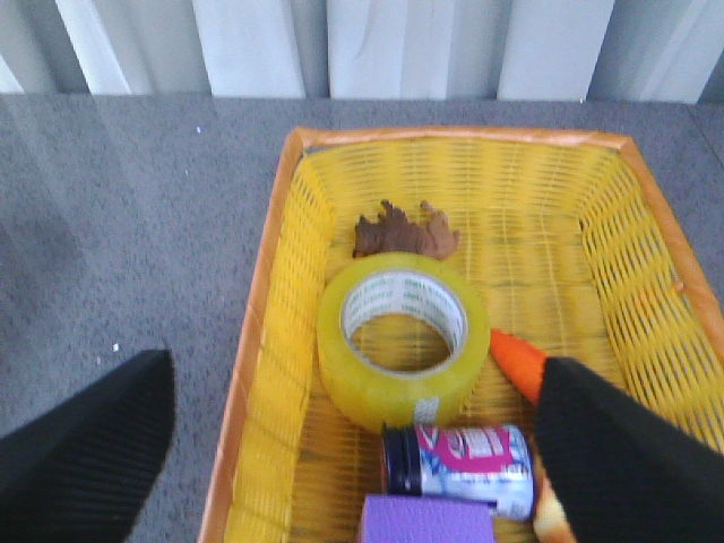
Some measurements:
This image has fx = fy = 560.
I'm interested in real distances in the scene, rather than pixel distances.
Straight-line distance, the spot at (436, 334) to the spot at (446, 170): 14.6 cm.
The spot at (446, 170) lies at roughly 47.0 cm from the camera.
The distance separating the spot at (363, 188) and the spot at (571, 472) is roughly 38.2 cm.
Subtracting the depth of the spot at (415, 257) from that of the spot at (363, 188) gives 8.2 cm.
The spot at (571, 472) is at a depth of 10.2 cm.
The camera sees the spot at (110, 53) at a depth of 57.3 cm.
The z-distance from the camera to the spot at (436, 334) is 40.4 cm.
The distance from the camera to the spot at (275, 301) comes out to 36.1 cm.
